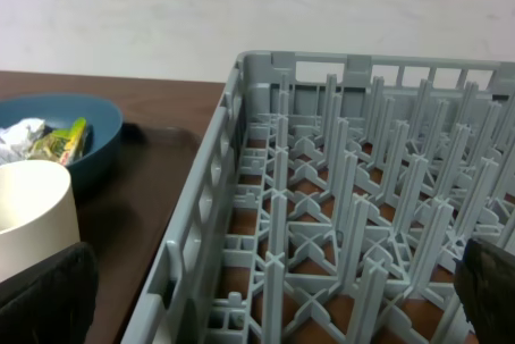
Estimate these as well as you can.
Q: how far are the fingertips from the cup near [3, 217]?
25.1 cm.
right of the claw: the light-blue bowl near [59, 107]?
No.
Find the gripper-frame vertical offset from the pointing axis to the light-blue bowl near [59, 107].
Down: 7.9 cm.
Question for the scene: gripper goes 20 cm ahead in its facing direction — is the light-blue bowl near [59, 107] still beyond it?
Yes.
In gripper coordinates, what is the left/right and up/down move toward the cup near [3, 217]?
Left: 19.0 cm, then down: 8.8 cm.
